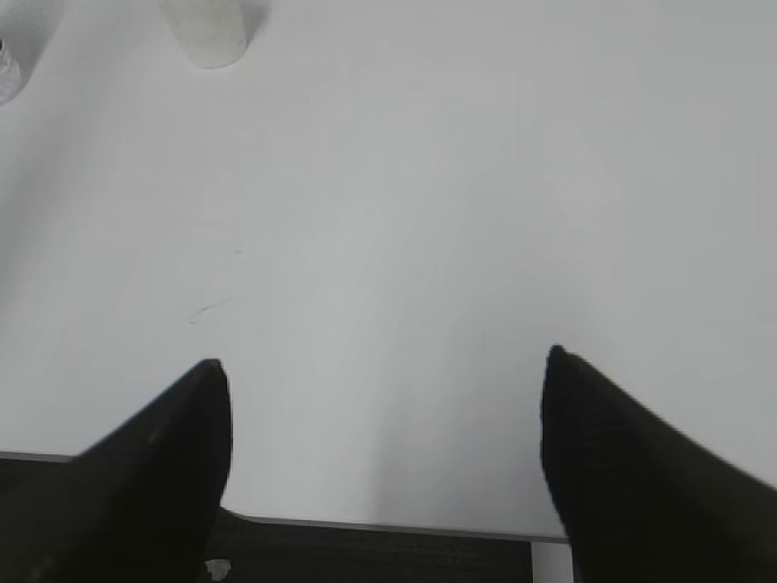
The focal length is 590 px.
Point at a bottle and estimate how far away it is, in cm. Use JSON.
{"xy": [209, 27], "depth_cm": 47.6}
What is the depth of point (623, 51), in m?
0.497
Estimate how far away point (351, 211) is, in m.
0.417
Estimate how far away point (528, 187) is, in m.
0.422
